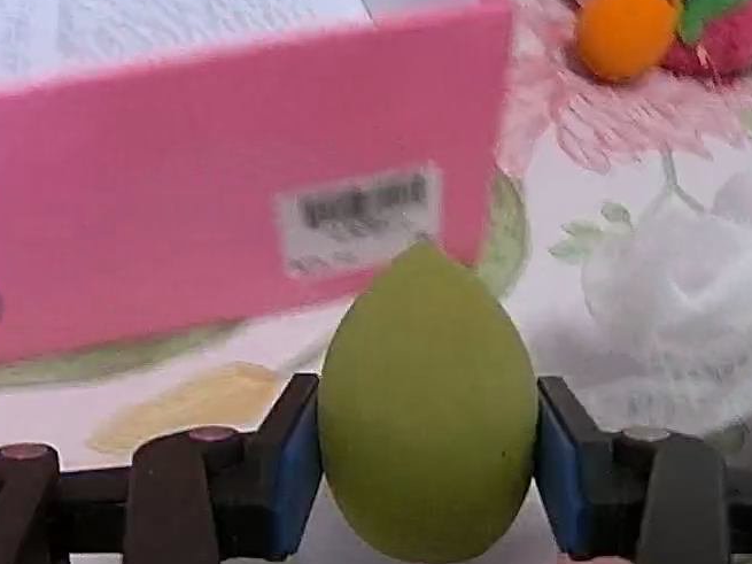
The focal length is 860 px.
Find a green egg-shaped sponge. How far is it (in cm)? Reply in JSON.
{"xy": [425, 380], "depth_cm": 12.7}
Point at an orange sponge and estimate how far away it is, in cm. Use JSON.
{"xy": [623, 28], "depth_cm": 34.2}
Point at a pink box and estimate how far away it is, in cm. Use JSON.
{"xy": [260, 90], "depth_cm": 20.8}
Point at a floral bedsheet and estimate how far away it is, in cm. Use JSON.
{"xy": [591, 157], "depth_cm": 33.3}
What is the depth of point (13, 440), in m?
0.238
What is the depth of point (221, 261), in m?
0.249
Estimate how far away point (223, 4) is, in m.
0.393
